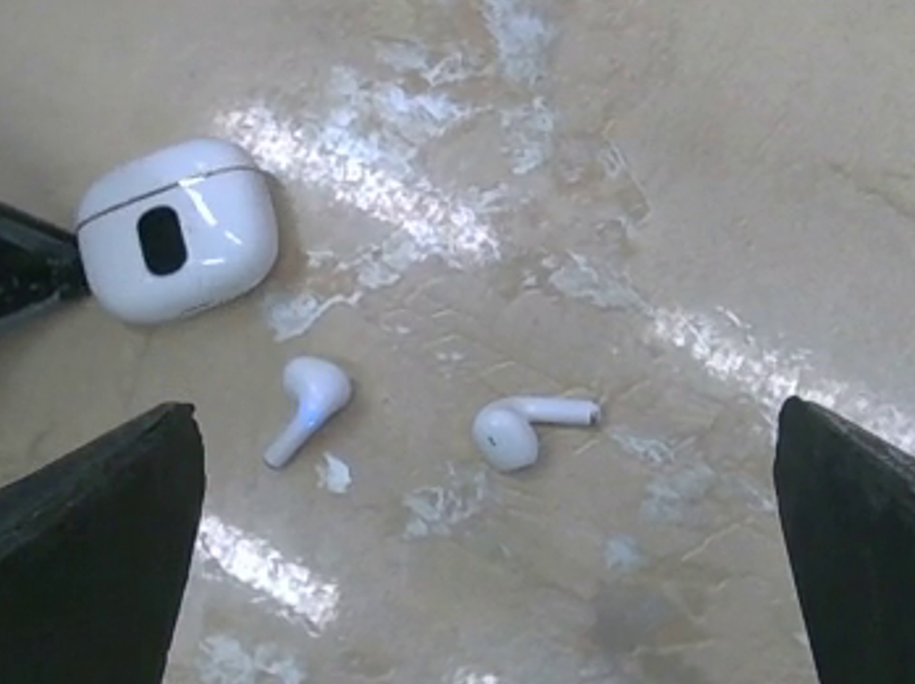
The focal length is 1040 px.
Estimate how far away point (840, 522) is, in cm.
12.0
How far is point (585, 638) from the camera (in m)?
0.254
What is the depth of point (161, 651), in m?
0.129
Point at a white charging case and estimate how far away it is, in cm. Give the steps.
Position in the image: (179, 221)
Opposite edges: (82, 263), (271, 200)
Size in the image = √((271 - 82)² + (263 - 200)²) = 199 px
True size ≈ 5.2 cm
Depth = focal length · true size / size in the image = 1040 · 5.2 / 199 = 27.2 cm
